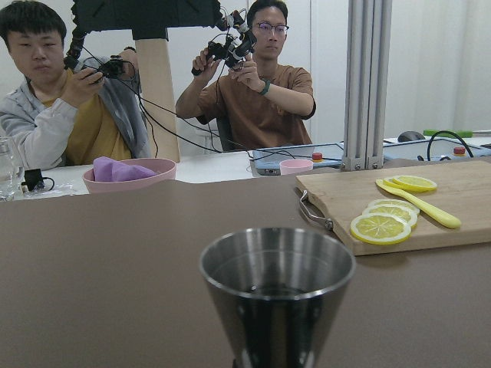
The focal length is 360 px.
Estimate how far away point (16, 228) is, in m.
0.481
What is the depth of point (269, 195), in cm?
54.8
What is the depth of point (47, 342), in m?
0.267
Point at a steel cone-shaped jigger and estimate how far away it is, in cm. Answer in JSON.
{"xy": [278, 281], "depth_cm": 19.7}
